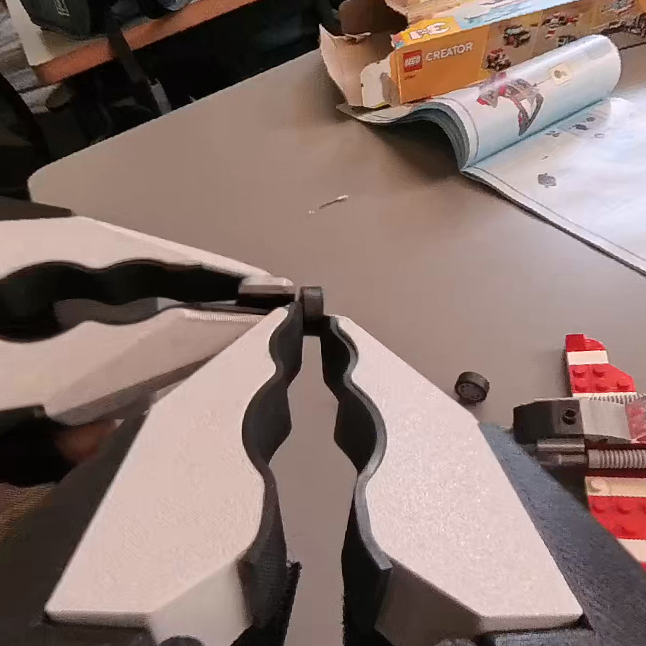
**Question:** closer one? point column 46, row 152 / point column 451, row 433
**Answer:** Point column 451, row 433 is nearer the lens.

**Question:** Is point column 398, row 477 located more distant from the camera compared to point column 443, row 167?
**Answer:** nope

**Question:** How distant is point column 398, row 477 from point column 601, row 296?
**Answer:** approx 0.23m

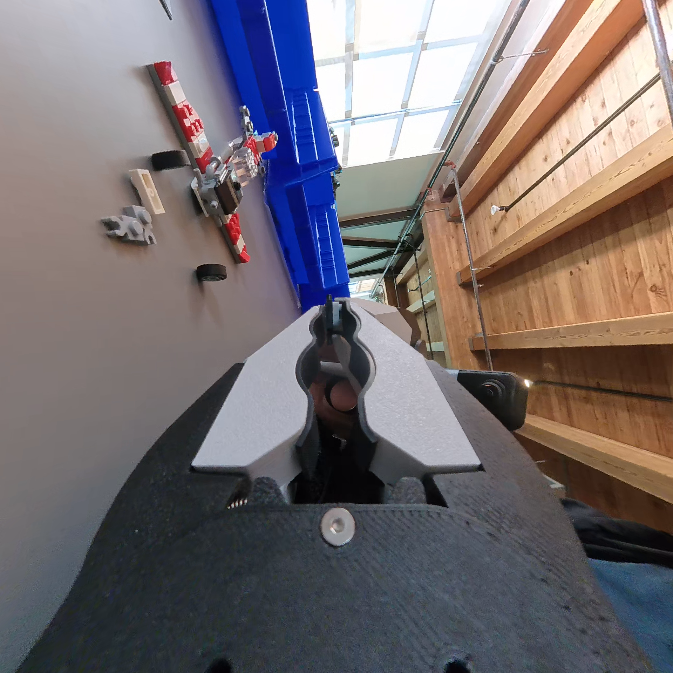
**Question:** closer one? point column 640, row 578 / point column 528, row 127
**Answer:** Point column 640, row 578 is nearer the lens.

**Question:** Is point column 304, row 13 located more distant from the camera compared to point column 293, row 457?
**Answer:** yep

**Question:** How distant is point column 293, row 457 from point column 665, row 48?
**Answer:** approx 2.91m

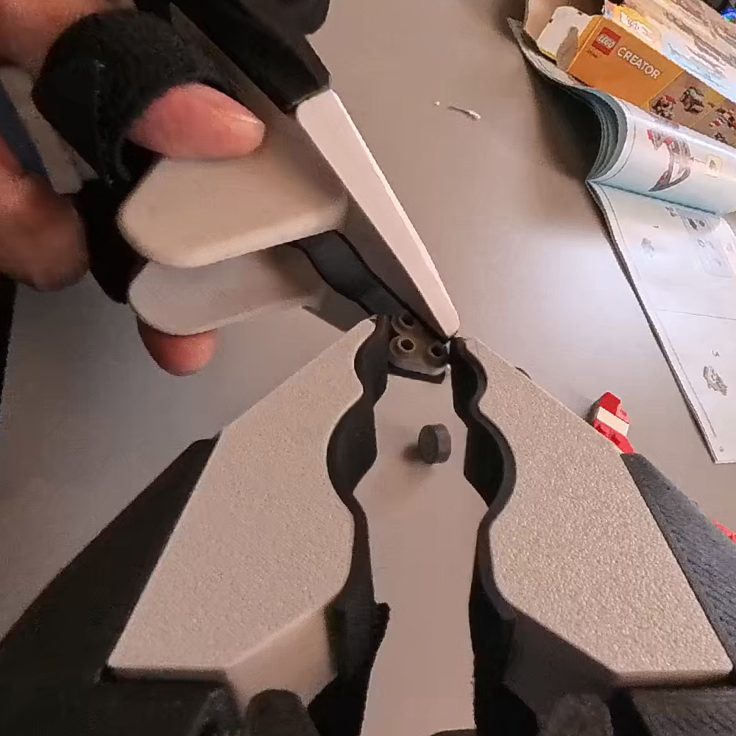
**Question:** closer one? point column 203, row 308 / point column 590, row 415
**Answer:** Point column 203, row 308 is nearer the lens.

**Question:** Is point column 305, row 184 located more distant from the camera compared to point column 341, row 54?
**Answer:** nope

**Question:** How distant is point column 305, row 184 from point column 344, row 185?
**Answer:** approx 0.01m

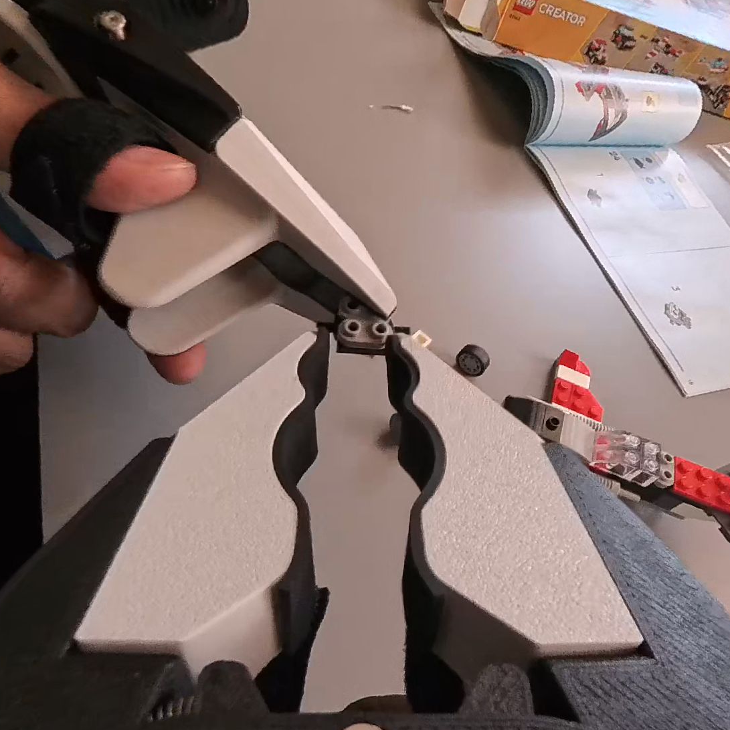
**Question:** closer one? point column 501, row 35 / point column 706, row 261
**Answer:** Point column 706, row 261 is nearer the lens.

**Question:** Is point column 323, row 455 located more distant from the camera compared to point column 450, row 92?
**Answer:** nope

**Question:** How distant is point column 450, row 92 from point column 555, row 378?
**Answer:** approx 0.23m

